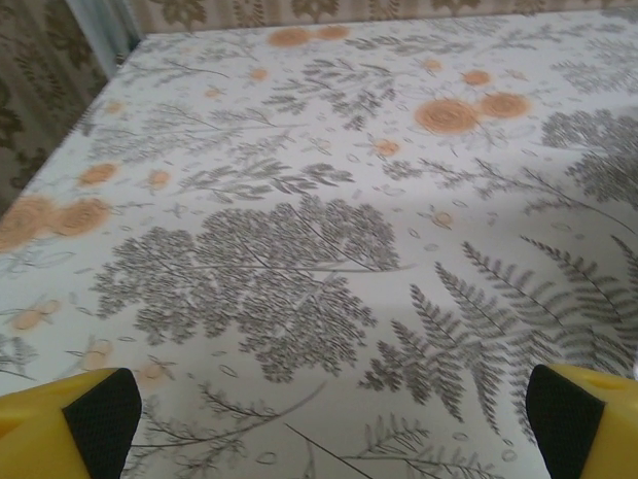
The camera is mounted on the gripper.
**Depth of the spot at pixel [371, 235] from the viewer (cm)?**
21.0 cm.

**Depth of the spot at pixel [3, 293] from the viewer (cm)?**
21.0 cm.

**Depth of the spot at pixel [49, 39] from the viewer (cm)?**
36.5 cm.

